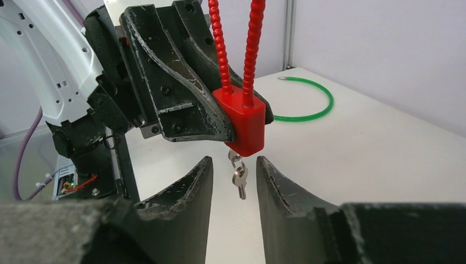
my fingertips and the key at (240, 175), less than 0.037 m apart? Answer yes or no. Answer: yes
